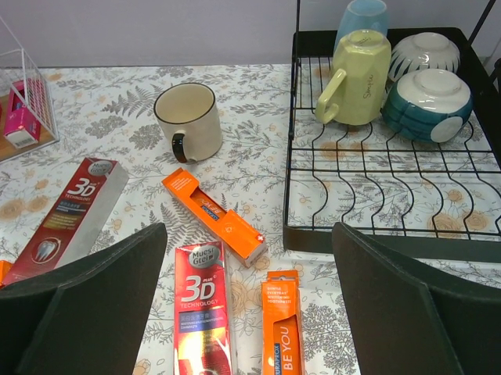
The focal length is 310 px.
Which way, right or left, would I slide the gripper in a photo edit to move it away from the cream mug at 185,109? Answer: Right
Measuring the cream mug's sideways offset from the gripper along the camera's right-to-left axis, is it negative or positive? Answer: Positive
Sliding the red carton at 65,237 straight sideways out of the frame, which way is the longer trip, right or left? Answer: Right
